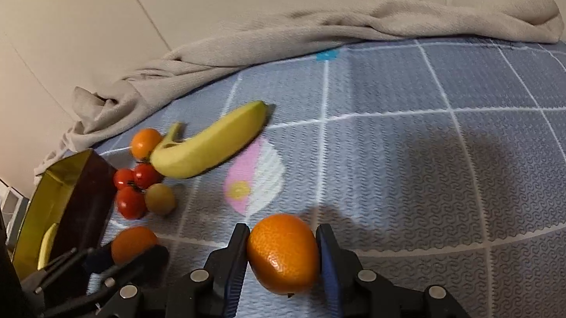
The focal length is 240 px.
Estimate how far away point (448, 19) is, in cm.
17.9
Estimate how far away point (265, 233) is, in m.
0.104
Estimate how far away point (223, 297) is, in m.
0.070
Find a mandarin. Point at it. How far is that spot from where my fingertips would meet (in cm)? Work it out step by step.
Where the fingertips would meet: pixel (284, 231), depth ≈ 12.9 cm
Mandarin: pixel (283, 254), depth ≈ 9.7 cm
Forward = object depth − fingertip depth = 9.7 − 12.9 = -3.2 cm
Right of the fingertips ≈ -0.1 cm
Down from the fingertips ≈ 0.1 cm
Straight-line distance = √(forward² + right² + down²) = √((-3.2)² + (-0.1)² + 0.1²) = 3.2 cm
